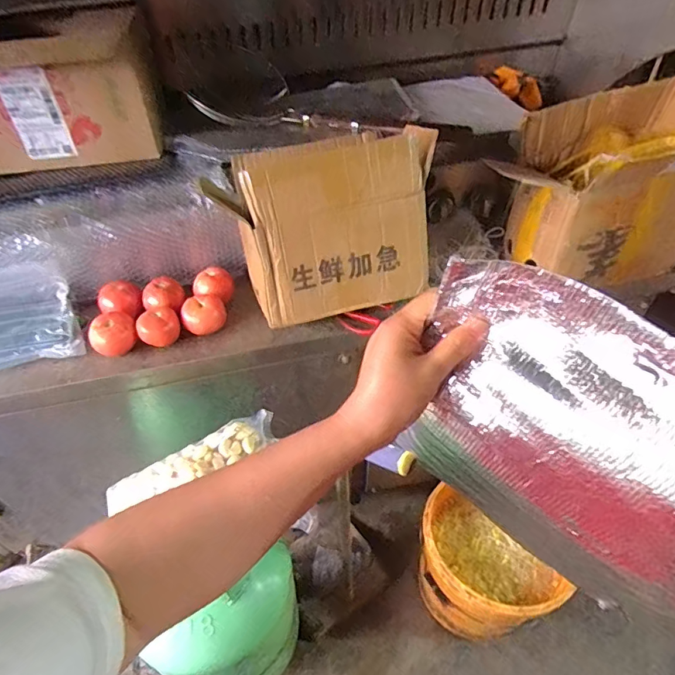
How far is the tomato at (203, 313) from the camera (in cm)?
74.2
